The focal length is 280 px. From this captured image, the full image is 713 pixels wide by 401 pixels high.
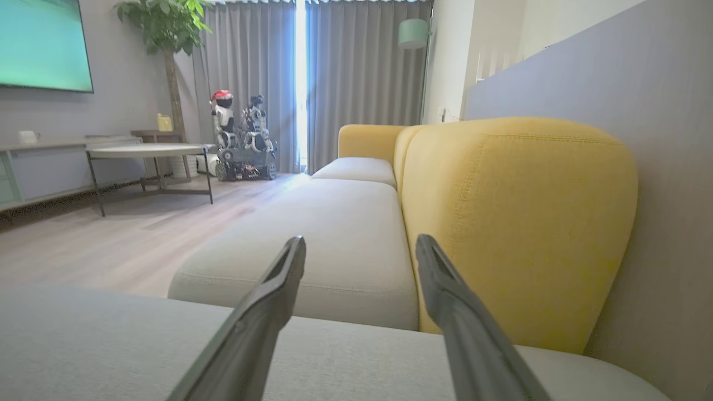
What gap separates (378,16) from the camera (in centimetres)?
318.4

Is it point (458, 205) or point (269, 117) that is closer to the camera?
point (458, 205)

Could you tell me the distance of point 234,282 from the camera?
58.3 cm

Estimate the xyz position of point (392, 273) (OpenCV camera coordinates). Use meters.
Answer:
(0.080, 0.115, 0.625)

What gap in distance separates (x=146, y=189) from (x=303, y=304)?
289.7 centimetres

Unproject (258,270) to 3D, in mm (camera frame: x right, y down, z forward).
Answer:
(-214, 105, 597)

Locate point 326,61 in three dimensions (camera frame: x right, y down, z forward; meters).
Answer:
(-0.378, -2.000, 3.373)

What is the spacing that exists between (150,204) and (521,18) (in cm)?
283.3

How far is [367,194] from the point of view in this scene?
1240 mm

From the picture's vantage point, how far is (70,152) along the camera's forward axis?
6.217 feet

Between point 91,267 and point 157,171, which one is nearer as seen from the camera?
point 91,267

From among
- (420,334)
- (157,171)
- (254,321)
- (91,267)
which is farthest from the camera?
(157,171)

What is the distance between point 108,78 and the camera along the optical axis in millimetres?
2407

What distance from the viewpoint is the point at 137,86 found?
8.895 ft

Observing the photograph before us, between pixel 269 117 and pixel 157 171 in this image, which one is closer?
pixel 157 171

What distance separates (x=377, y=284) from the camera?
1.916ft

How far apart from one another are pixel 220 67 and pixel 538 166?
4.18m

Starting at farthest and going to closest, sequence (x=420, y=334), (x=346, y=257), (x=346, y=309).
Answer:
(x=346, y=257) → (x=346, y=309) → (x=420, y=334)

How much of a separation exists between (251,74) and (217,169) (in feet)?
4.37

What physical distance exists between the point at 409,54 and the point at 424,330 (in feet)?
11.64

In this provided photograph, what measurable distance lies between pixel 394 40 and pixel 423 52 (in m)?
0.37

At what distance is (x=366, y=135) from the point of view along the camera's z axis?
2759 mm

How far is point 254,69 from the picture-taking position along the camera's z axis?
3.47 m
